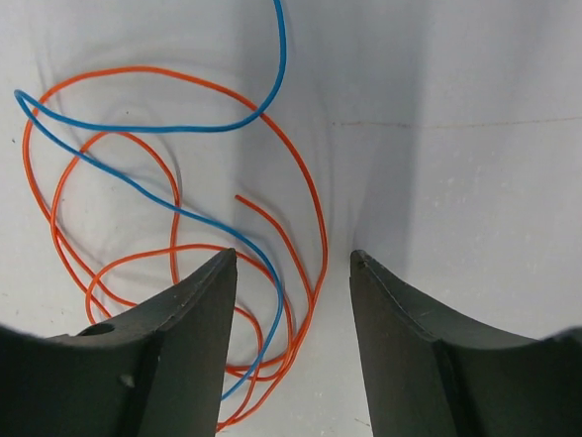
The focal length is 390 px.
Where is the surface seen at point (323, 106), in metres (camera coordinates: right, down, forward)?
(0.011, -0.038, 0.132)

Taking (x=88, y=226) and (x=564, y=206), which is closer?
(x=564, y=206)

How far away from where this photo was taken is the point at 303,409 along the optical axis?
0.622 ft

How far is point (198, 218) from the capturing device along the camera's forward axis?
15.8 centimetres

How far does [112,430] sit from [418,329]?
0.179 ft

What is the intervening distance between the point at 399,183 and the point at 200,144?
0.246ft

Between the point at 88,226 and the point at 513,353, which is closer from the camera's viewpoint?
the point at 513,353

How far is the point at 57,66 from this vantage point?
146mm

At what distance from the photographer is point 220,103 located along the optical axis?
0.455 ft

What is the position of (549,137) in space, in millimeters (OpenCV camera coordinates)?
(83, -26, 122)

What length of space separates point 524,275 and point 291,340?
0.320ft

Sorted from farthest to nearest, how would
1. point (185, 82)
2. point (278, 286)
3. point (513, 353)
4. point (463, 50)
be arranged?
point (278, 286)
point (185, 82)
point (463, 50)
point (513, 353)

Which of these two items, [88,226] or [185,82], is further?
[88,226]

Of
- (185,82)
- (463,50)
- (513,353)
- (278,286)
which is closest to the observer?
(513,353)

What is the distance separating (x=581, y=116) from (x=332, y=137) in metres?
0.08

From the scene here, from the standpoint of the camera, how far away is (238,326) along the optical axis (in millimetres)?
177

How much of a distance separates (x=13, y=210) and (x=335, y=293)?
0.495 feet

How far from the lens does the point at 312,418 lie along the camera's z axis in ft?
0.63

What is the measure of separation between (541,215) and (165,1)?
0.485 feet

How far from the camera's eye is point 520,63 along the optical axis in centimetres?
11.6

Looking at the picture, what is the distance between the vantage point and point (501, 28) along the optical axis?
0.371 ft

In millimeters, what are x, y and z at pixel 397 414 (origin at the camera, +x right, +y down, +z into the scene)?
(22, 41, 80)

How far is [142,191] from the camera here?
0.518 feet
